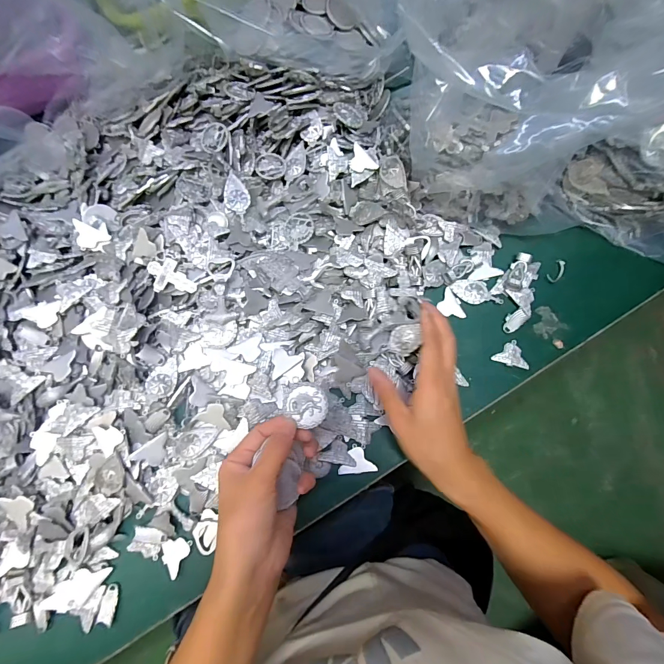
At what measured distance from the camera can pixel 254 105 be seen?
38.8 centimetres

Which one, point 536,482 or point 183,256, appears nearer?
point 183,256

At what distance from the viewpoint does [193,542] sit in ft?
1.08

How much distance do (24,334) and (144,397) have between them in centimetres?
13.0

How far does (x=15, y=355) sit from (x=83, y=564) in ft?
0.67

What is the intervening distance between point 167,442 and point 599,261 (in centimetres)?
48.9

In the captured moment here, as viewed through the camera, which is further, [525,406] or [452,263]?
[525,406]

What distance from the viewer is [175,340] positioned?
35.3 centimetres

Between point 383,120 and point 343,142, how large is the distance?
63 millimetres

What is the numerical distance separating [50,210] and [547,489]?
1165 millimetres

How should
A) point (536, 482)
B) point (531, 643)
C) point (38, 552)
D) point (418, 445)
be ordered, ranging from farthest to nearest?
point (536, 482), point (38, 552), point (418, 445), point (531, 643)

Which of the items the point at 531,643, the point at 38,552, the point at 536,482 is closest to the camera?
the point at 531,643

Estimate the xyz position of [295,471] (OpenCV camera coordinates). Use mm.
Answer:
(-30, 116, 297)

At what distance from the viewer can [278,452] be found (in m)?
0.27

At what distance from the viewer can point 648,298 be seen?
37.4cm

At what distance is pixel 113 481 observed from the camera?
325 millimetres

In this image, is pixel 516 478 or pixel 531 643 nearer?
pixel 531 643

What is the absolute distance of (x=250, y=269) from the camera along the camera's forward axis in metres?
0.38

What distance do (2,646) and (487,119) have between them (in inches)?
26.63

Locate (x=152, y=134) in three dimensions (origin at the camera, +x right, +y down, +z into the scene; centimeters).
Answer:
(-19.9, -21.9, 39.5)

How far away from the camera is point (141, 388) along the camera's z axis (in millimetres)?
346

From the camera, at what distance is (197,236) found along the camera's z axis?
1.211 ft

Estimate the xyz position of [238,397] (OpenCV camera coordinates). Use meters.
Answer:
(-0.090, 0.063, 0.343)
